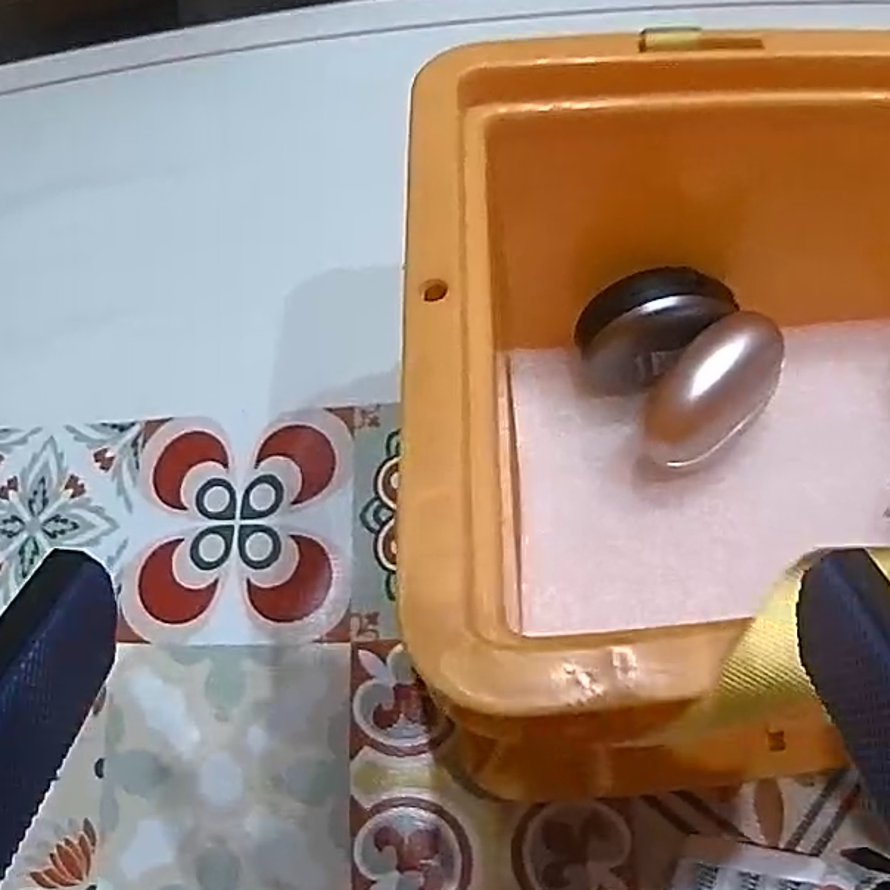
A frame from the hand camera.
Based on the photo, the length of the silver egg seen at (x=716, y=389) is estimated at 6.4 cm.
